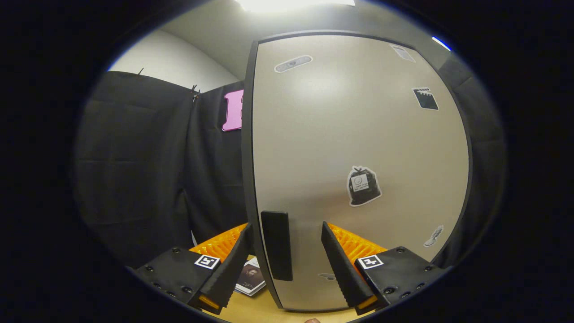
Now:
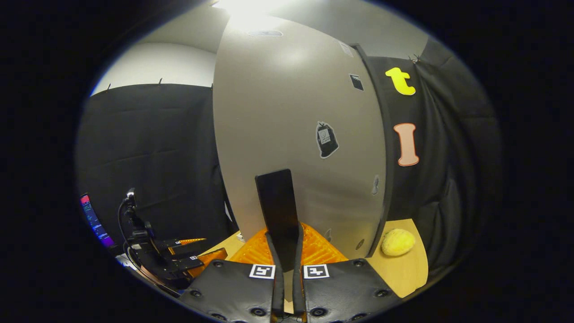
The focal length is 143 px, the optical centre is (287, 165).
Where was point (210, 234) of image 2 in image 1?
hidden
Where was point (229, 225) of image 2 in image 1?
hidden
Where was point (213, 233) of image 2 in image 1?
hidden
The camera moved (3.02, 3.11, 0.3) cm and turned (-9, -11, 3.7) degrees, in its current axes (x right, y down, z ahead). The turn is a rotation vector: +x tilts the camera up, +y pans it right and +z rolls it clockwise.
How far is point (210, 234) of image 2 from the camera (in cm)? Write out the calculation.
In image 1: hidden, so can't triangulate
Depth by eye ≈ 88.8 cm
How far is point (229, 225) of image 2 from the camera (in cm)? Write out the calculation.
In image 1: hidden, so can't triangulate
Depth by eye ≈ 98.1 cm
